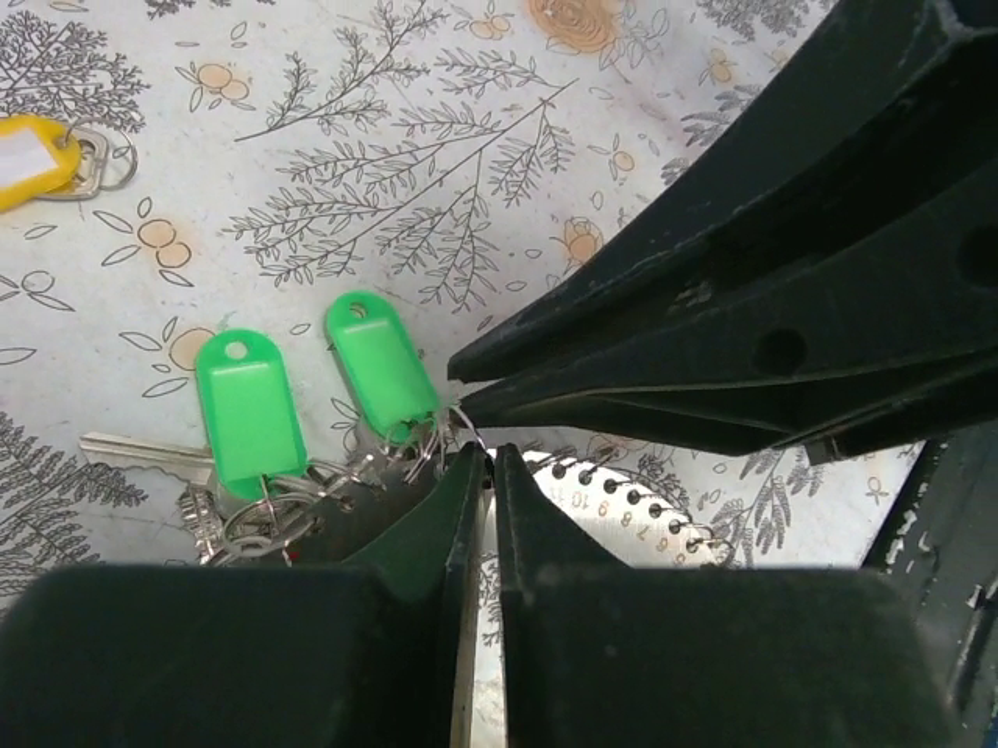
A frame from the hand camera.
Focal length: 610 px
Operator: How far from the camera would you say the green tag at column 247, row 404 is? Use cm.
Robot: 15.8cm.
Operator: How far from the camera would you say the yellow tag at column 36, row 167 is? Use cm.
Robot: 15.9cm.
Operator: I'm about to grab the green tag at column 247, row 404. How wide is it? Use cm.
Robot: 2.2cm.
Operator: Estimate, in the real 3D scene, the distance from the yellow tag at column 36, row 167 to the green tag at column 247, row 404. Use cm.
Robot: 8.5cm.
